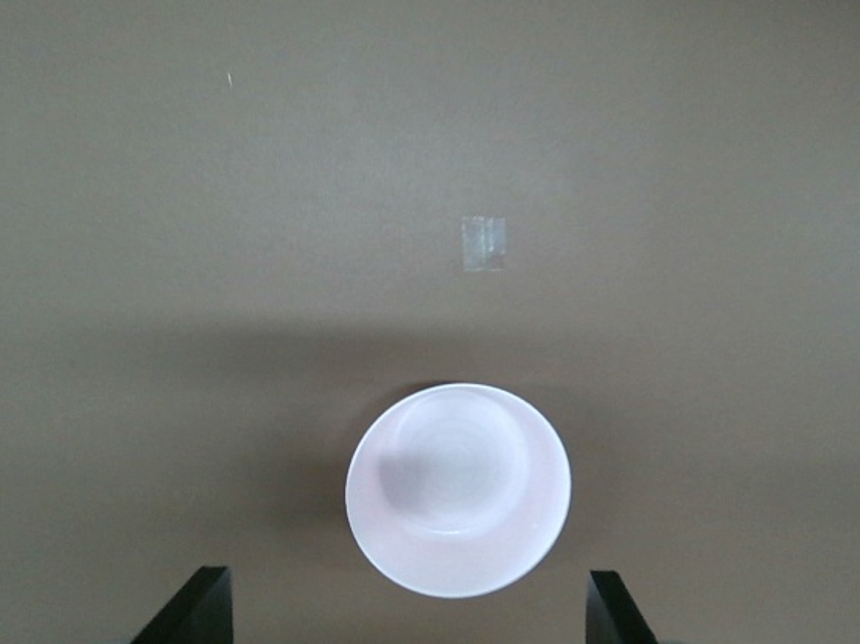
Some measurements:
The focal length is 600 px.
Q1. Where in the image can you see a pink bowl? If something is missing from the image, reply "skip".
A1. column 459, row 492

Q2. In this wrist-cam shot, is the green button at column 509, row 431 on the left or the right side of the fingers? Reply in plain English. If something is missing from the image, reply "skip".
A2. skip

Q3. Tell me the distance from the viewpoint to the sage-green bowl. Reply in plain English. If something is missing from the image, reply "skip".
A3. skip

